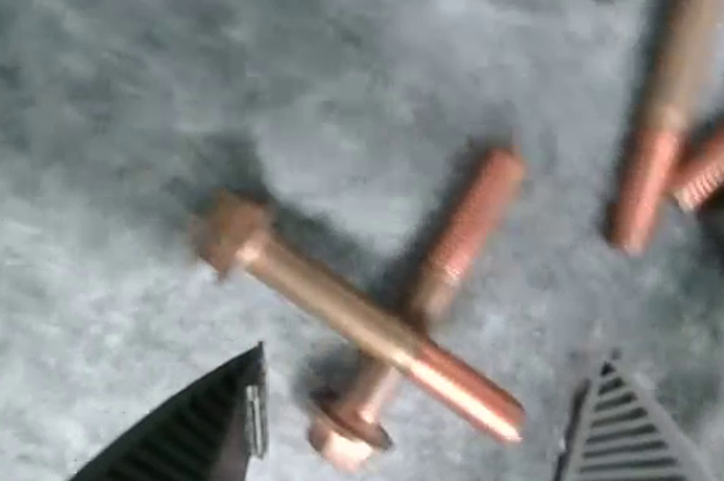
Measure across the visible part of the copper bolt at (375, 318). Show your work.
True span ≈ 7.7 cm
Endpoints: (207, 220), (518, 403)
Span in the image = √((518 − 207)² + (403 − 220)²) = 361 px
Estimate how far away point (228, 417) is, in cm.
11.2
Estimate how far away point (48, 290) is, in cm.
13.8
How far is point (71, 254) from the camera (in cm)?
13.7
